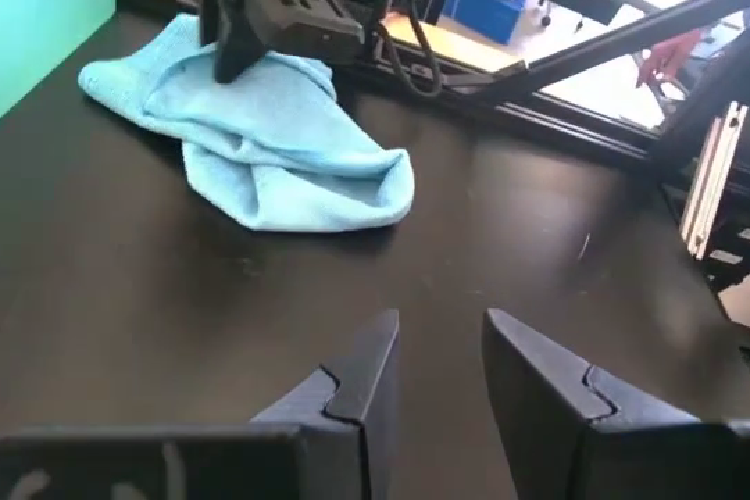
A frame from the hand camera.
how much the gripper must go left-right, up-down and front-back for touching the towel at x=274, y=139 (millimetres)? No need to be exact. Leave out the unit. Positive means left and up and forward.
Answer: 96, 25, 210
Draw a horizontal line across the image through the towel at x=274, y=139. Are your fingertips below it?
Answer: yes
